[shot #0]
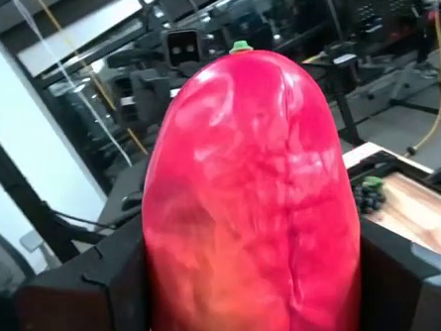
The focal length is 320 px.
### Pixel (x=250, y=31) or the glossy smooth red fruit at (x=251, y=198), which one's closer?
the glossy smooth red fruit at (x=251, y=198)

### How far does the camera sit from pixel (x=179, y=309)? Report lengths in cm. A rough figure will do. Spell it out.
seven centimetres

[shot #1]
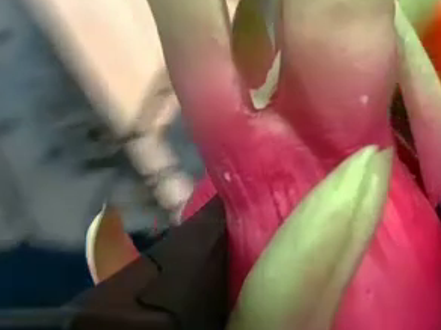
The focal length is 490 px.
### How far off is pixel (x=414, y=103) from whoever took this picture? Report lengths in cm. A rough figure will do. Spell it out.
nine centimetres

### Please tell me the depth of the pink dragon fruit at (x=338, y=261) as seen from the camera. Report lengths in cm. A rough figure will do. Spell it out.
seven centimetres

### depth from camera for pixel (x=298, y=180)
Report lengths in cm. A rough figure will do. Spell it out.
eight centimetres

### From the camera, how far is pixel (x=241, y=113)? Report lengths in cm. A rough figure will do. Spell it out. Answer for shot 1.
eight centimetres

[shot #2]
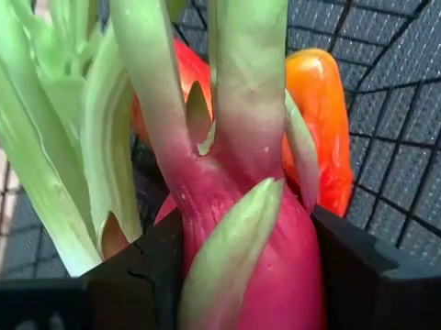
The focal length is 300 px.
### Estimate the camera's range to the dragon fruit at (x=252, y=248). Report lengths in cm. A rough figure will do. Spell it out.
seven centimetres

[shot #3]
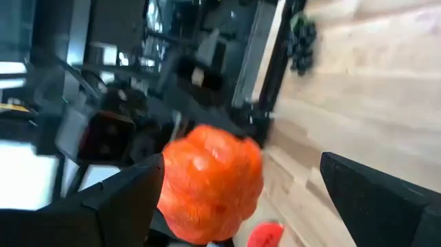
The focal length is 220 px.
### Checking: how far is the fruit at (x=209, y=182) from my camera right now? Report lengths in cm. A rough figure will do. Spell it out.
fourteen centimetres

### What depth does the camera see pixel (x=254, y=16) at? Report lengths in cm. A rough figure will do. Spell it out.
three hundred forty-two centimetres

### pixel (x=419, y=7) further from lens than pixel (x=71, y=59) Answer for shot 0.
no

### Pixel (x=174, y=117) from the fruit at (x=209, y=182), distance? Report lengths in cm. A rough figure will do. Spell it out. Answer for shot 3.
nine centimetres

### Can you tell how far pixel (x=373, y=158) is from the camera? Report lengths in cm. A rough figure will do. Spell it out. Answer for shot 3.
thirty-one centimetres

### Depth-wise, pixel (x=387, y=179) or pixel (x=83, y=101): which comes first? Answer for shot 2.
pixel (x=83, y=101)

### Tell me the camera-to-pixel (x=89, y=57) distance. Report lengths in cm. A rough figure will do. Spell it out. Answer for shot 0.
three hundred forty-five centimetres

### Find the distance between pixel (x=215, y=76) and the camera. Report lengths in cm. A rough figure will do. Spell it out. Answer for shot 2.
eight centimetres

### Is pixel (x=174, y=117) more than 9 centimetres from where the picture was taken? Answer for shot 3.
yes

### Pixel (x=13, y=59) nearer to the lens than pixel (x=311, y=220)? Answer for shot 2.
no

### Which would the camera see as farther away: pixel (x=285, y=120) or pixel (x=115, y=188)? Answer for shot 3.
pixel (x=285, y=120)

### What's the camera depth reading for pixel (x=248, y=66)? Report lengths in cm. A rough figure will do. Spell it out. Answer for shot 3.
three hundred thirty-four centimetres

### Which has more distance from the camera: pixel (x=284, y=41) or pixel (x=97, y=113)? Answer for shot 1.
pixel (x=97, y=113)

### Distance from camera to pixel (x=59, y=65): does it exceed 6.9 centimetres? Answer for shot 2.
yes

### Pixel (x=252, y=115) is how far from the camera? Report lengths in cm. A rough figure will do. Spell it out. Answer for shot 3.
sixty-four centimetres

